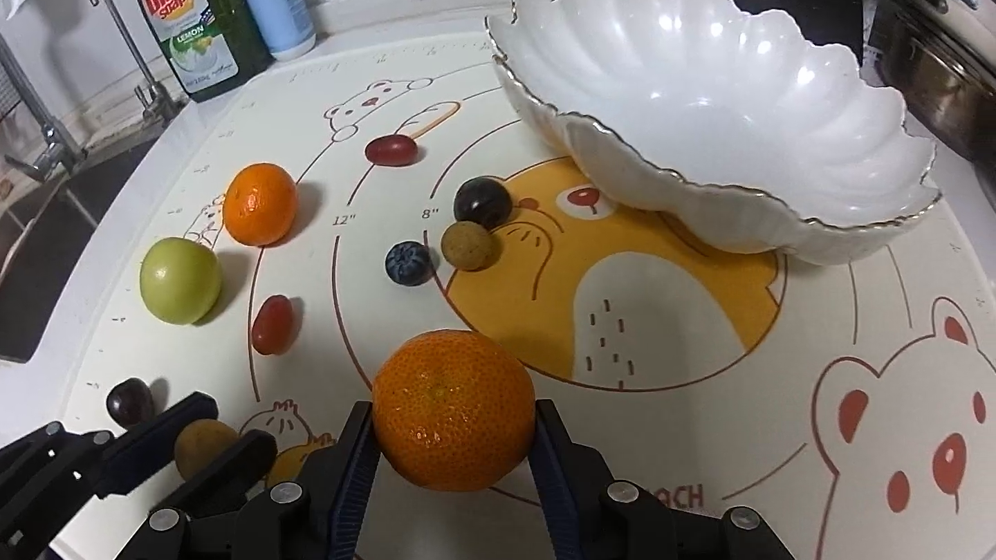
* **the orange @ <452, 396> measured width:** 4 cm
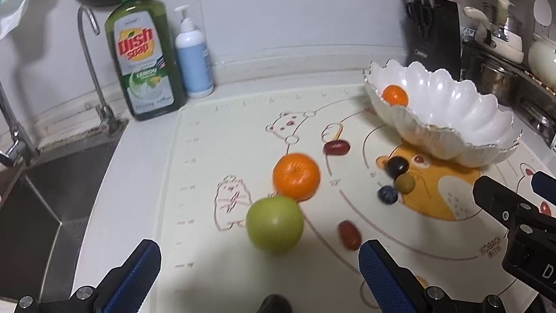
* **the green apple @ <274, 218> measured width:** 5 cm
